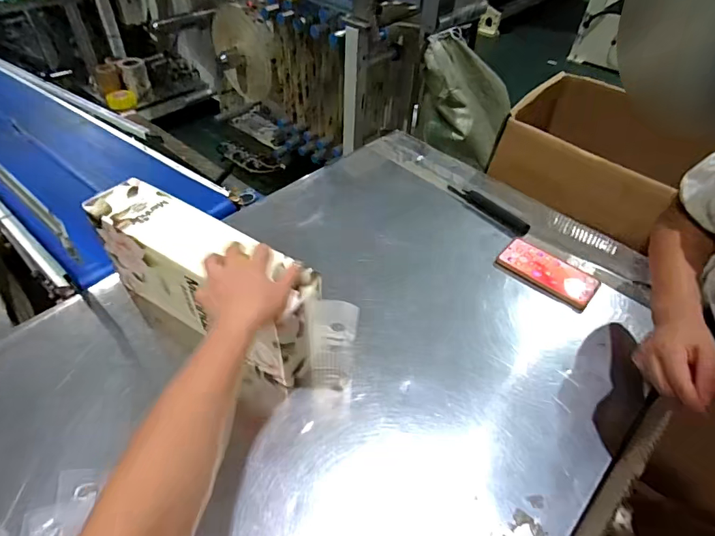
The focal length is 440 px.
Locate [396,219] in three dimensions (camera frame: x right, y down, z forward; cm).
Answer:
(7.3, -9.0, 80.6)

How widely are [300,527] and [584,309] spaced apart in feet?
1.746

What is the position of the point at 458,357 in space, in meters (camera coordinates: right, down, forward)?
(0.149, 0.132, 0.646)

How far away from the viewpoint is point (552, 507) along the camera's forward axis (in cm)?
50.3

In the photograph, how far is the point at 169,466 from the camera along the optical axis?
303 millimetres

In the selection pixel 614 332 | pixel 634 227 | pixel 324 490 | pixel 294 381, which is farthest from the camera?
pixel 634 227

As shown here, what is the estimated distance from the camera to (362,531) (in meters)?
0.487

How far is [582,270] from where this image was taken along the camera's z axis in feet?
2.510

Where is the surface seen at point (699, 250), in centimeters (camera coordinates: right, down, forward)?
(46.5, -2.3, 59.4)

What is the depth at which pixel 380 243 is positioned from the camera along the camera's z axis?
78.2 cm

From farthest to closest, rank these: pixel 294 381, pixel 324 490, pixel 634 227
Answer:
pixel 634 227
pixel 294 381
pixel 324 490

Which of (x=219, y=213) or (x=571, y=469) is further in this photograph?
(x=219, y=213)

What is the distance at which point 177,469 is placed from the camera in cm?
30.4

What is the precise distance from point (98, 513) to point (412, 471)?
360 millimetres

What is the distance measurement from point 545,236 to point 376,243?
0.362 metres

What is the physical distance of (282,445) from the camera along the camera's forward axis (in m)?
0.543

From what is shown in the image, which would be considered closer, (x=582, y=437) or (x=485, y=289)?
(x=582, y=437)

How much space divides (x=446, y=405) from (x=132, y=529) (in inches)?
16.40

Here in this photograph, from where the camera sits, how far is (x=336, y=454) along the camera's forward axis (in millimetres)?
542

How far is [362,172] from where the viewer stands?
89.4 cm

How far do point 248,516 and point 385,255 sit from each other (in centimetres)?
44.6

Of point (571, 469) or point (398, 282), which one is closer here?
point (571, 469)

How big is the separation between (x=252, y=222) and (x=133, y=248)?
10.43 inches
